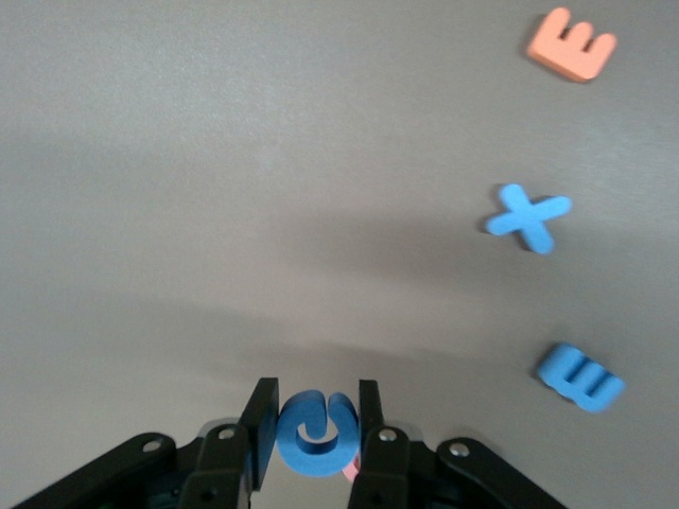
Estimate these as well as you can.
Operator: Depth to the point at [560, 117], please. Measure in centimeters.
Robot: approx. 19.4 cm
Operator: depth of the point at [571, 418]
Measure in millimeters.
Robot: approx. 225 mm
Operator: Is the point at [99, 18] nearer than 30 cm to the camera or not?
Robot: yes
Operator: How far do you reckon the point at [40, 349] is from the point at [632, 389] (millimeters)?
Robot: approx. 328 mm
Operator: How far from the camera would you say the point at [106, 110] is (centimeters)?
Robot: approx. 20.3 cm
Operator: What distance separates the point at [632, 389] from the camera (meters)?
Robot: approx. 0.220 m
